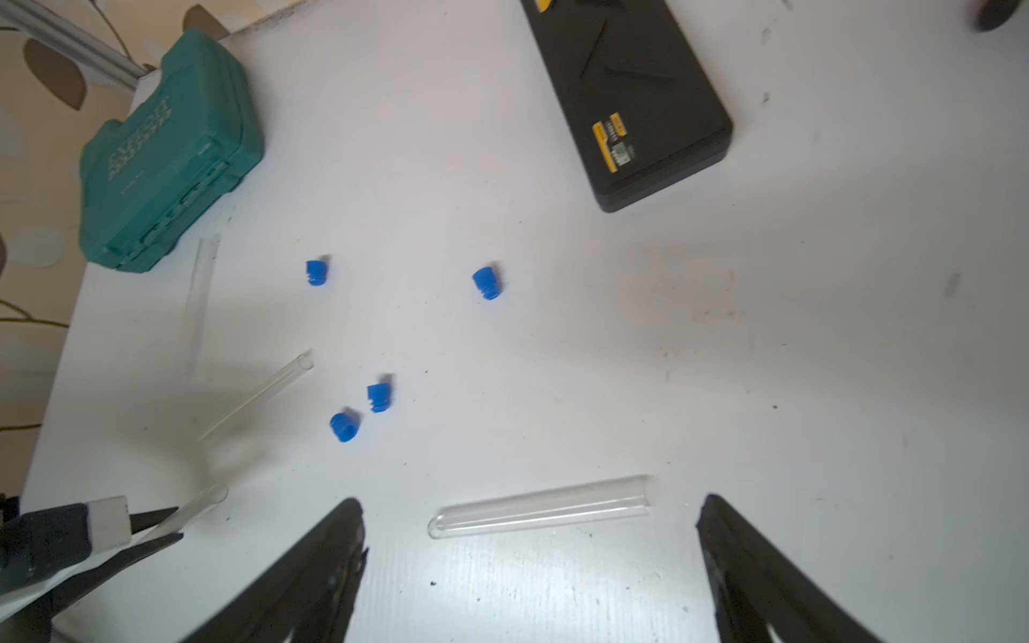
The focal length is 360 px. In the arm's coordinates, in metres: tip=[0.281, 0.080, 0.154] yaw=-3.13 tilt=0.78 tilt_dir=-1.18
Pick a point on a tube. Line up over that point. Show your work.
Tube: at (609, 499)
Where the gripper would land: (602, 459)
Offset right in the image ≈ 0.004 m
Offset up in the image ≈ -0.022 m
Image right, in the arm's axes = (cos(yaw), sin(yaw)) = (cos(-3.13), sin(-3.13)) = (-1.000, -0.012)
Image up, in the arm's axes = (-sin(yaw), cos(yaw)) = (0.012, -1.000)
Move = offset right * image right + offset up * image up = 0.004 * (-1.000, -0.012) + (-0.022) * (0.012, -1.000) = (-0.004, 0.022) m
New position = tip + move = (0.281, 0.080) + (-0.004, 0.022) = (0.277, 0.102) m
Distance to move = sqrt((-0.004)^2 + 0.022^2) = 0.022 m
Lined up before moving (within 0.02 m)? 0.022 >= 0.02, so no
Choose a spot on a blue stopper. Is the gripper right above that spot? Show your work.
Blue stopper: at (484, 277)
Where the gripper would land: (602, 459)
Offset right in the image ≈ -0.082 m
Offset up in the image ≈ 0.119 m
Image right, in the arm's axes = (cos(yaw), sin(yaw)) = (cos(-3.13), sin(-3.13)) = (-1.000, -0.012)
Image up, in the arm's axes = (-sin(yaw), cos(yaw)) = (0.012, -1.000)
Move = offset right * image right + offset up * image up = -0.082 * (-1.000, -0.012) + 0.119 * (0.012, -1.000) = (0.083, -0.118) m
New position = tip + move = (0.281, 0.080) + (0.083, -0.118) = (0.364, -0.038) m
Distance to move = sqrt(0.083^2 + (-0.118)^2) = 0.144 m
Lined up (within 0.02 m)? 0.144 >= 0.02, so no
